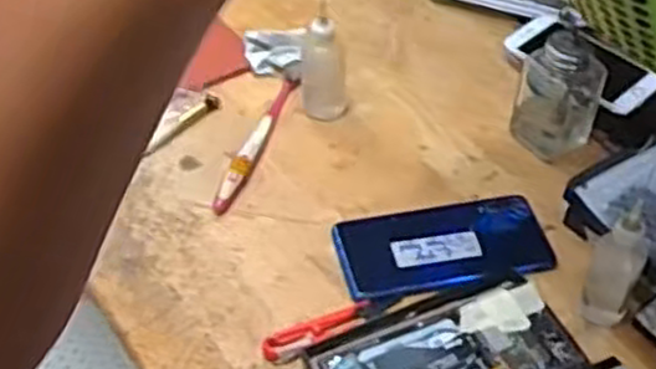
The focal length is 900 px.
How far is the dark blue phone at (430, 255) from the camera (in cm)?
67.6
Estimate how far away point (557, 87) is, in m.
0.71
